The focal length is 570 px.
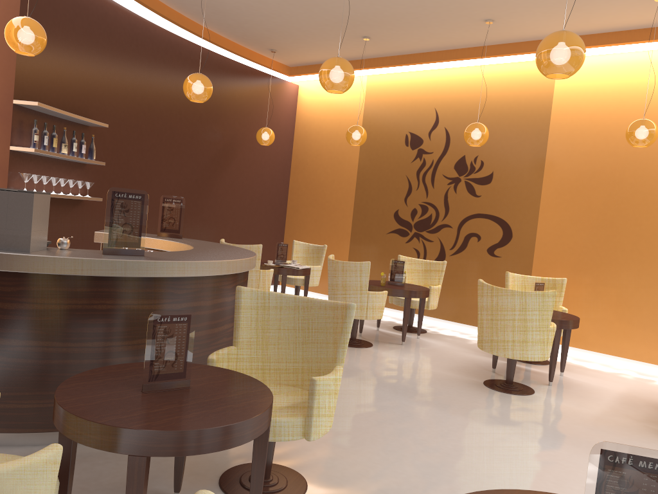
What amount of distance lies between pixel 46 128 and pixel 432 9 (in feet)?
14.7

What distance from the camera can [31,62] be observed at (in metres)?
5.71

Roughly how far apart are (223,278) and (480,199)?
5243mm

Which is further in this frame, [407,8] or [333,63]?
[407,8]

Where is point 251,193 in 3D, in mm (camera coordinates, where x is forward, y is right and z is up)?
(9821, -1334, 914)

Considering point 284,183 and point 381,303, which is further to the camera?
point 284,183

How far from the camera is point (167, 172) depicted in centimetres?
820

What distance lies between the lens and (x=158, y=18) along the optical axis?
7.66 metres

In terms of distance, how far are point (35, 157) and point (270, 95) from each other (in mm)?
4781

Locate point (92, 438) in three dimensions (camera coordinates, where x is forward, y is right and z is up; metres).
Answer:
(1.99, -0.83, -0.67)

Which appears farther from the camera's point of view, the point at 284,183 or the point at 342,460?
the point at 284,183

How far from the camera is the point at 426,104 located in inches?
347

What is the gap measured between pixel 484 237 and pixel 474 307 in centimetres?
102

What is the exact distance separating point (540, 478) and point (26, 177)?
5196 millimetres

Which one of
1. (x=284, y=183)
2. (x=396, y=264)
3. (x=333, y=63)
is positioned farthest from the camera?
(x=284, y=183)

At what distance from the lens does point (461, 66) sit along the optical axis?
8.47 metres

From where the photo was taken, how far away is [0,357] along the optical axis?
314 cm

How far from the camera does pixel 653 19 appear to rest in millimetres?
6317

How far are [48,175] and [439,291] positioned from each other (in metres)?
5.07

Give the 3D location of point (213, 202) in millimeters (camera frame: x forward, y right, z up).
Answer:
(9124, -1847, 715)

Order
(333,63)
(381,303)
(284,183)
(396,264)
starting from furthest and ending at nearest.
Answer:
(284,183) > (396,264) > (381,303) > (333,63)

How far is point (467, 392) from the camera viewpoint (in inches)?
206

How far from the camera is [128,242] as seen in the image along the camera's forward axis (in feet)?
11.7
